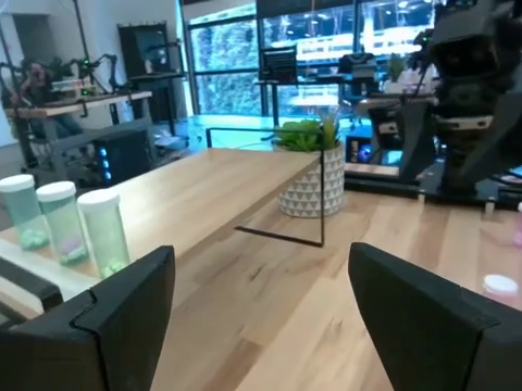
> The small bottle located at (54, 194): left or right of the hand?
Left.
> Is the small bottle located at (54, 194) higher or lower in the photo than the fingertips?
Higher.
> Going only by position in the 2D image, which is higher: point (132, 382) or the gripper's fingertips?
The gripper's fingertips.
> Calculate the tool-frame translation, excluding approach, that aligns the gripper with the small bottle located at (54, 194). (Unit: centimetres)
13.8 centimetres left; 3.0 centimetres down.
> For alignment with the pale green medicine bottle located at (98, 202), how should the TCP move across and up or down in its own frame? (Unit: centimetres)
9.6 centimetres left; 2.6 centimetres down.
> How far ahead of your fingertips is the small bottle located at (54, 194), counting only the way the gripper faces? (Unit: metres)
0.146 metres.
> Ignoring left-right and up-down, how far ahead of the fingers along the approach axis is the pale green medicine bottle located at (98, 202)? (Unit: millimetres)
119 millimetres.
